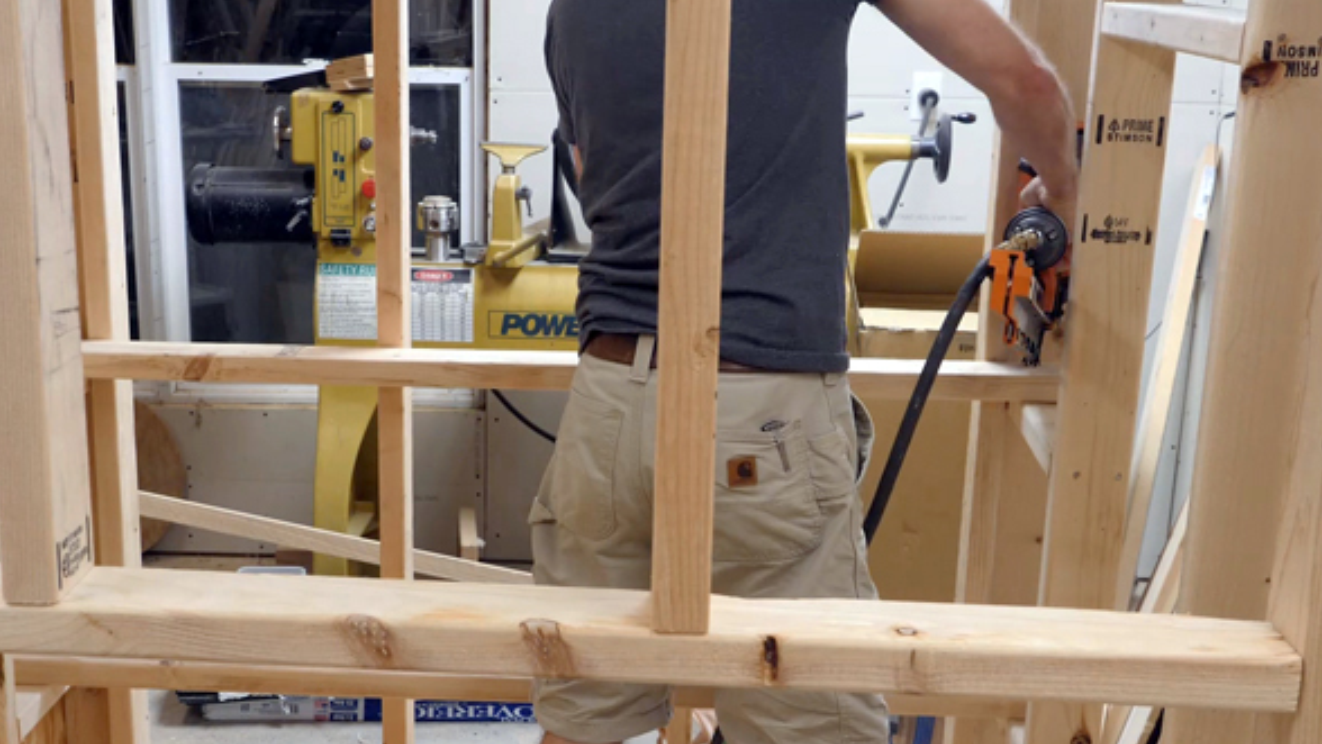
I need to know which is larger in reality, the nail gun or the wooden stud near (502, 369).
The wooden stud
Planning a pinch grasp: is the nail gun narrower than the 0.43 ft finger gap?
Yes
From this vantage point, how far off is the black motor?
About 15.5 ft
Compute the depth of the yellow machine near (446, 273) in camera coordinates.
About 14.8 ft
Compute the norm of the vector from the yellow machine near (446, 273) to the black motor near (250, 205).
About 1.8 ft
